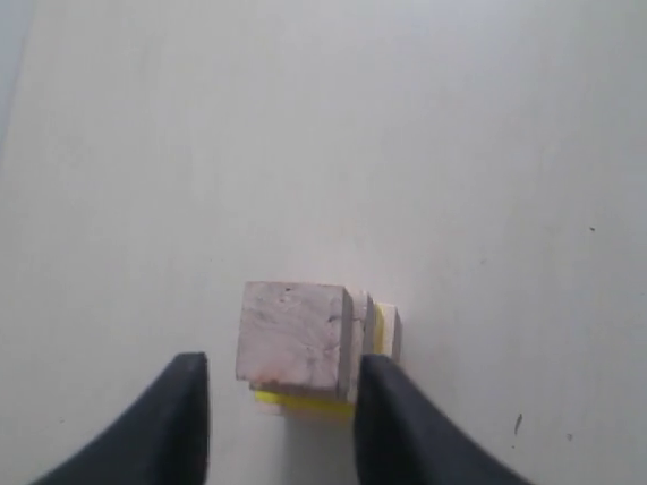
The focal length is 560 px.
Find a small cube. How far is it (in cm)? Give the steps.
Position in the image: (296, 328)
Opposite edges: (291, 389), (299, 284)
Size in the image = √((299 - 291)² + (389 - 284)²) = 105 px
Actual size ≈ 3.9 cm
Distance = focal length · actual size / size in the image = 560 · 3.9 / 105 = 20.8 cm
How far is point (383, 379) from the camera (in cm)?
10.4
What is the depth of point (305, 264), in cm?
44.9
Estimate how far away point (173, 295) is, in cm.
47.1
